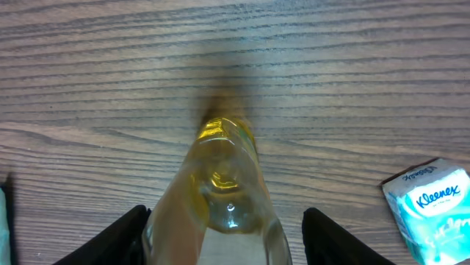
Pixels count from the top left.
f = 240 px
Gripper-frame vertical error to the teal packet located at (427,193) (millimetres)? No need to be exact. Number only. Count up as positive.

-40

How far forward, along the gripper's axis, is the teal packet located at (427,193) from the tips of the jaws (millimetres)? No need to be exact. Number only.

64

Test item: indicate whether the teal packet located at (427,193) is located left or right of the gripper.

right

